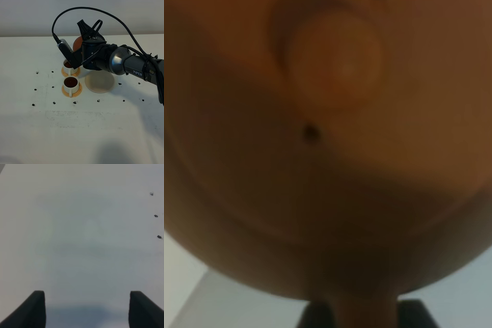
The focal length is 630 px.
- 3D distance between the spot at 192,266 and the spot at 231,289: 5.3 centimeters
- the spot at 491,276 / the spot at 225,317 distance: 17.0 centimeters
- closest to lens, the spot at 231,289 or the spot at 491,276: The spot at 491,276
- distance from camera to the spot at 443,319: 35.7 centimeters
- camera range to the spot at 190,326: 39.7 centimeters
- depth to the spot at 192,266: 34.8 centimeters
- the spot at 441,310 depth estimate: 35.6 centimeters
